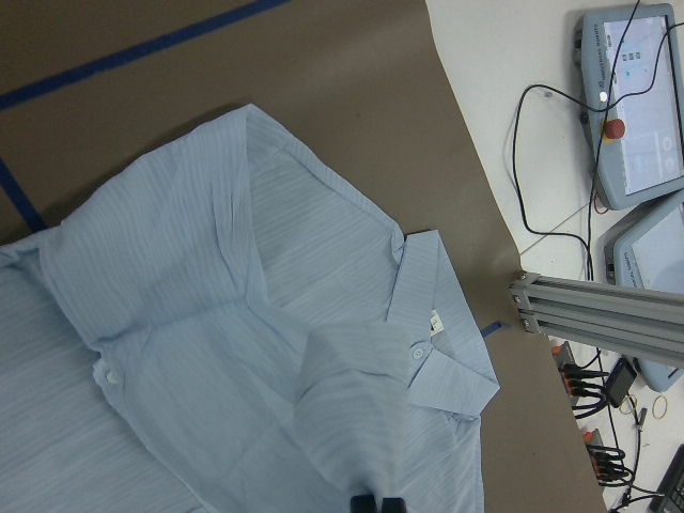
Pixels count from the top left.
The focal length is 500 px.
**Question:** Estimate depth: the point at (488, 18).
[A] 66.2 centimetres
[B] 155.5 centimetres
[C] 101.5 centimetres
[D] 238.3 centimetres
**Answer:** [A] 66.2 centimetres

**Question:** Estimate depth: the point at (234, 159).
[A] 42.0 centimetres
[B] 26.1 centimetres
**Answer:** [A] 42.0 centimetres

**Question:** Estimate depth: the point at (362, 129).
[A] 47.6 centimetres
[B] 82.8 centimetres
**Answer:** [A] 47.6 centimetres

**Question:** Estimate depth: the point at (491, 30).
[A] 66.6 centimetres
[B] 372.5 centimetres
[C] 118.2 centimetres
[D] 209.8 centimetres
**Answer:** [A] 66.6 centimetres

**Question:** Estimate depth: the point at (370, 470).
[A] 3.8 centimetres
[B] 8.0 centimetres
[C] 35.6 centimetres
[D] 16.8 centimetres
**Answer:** [D] 16.8 centimetres

